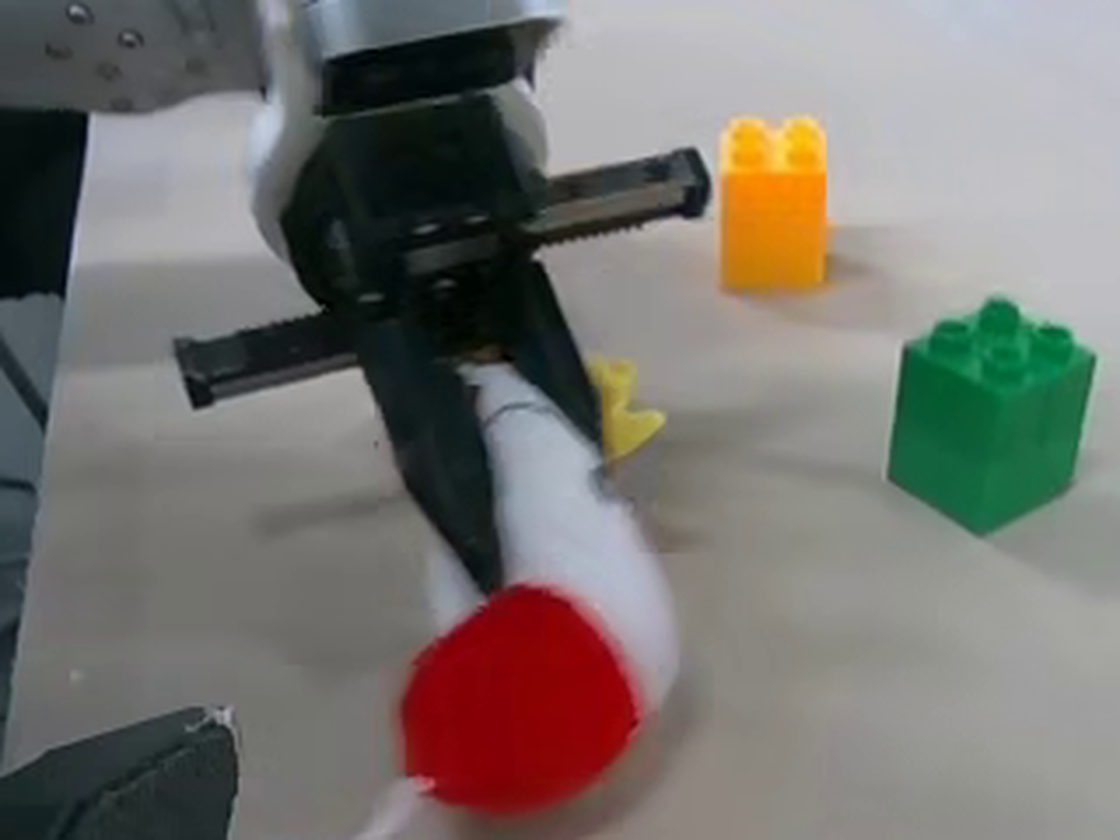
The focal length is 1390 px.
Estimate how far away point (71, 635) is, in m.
0.294
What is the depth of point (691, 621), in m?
0.288
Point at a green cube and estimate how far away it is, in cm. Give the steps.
Location: (995, 390)
Edges: (966, 525), (1010, 301)
Size in pixels = √((1010 − 966)² + (525 − 301)²) = 228 px
True size ≈ 5.0 cm
Depth = focal length × true size ÷ size in pixels = 1390 × 5.0 ÷ 228 = 30.5 cm
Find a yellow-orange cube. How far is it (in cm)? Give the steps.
Location: (768, 162)
Edges: (775, 127), (775, 288)
Size in pixels = 288 − 127 = 161 px
True size ≈ 4.6 cm
Depth = focal length × true size ÷ size in pixels = 1390 × 4.6 ÷ 161 = 39.7 cm
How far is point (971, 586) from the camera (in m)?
0.294
